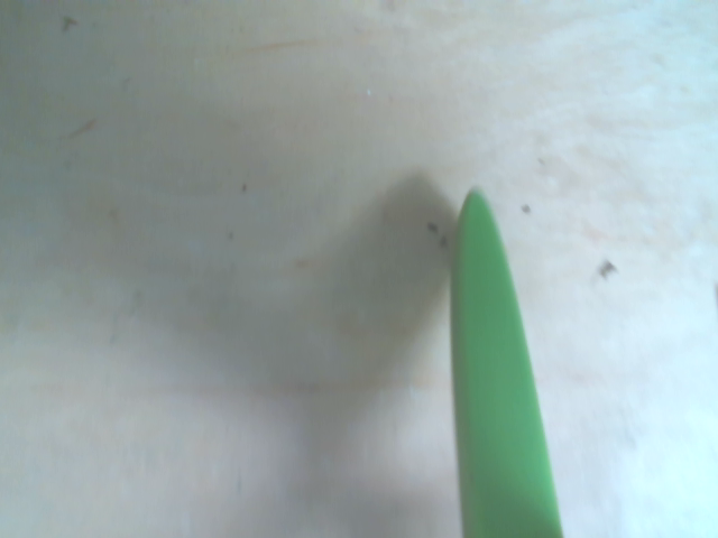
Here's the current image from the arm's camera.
In this image, the depth of the spot at pixel (147, 233) is roughly 20.8 cm.
The spot at pixel (97, 508) sits 20.9 cm from the camera.
From where the picture was taken, the spot at pixel (217, 93) is about 20.7 cm away.
The estimated depth of the spot at pixel (2, 183) from the camera is 20.8 cm.
The z-distance from the camera to the spot at pixel (221, 420) is 20.8 cm.
The spot at pixel (217, 93) lies at a distance from the spot at pixel (654, 114) of about 13.2 cm.
The spot at pixel (654, 114) sits 20.5 cm from the camera.
